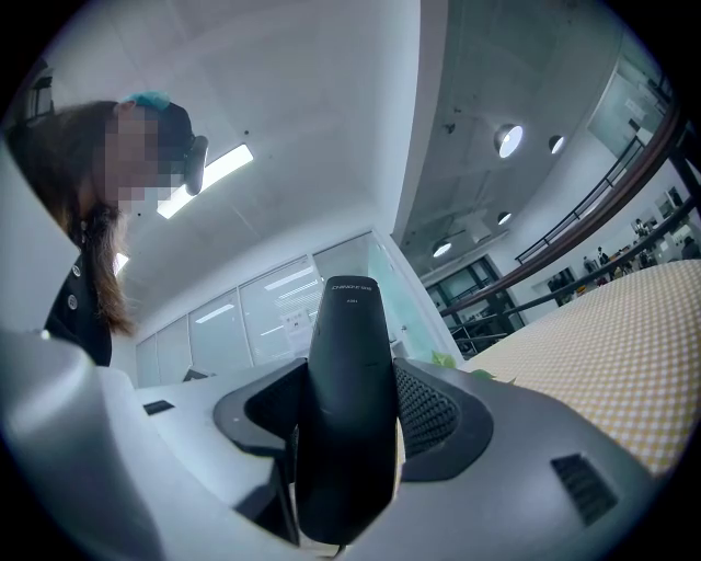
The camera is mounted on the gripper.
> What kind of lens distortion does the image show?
Strong fisheye distortion with dark corners
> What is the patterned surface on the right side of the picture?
It looks like a yellow and white checked tablecloth.
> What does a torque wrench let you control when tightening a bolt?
How much turning force is applied
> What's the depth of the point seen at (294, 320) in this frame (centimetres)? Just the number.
181
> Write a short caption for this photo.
Gripper holding a black object indoors
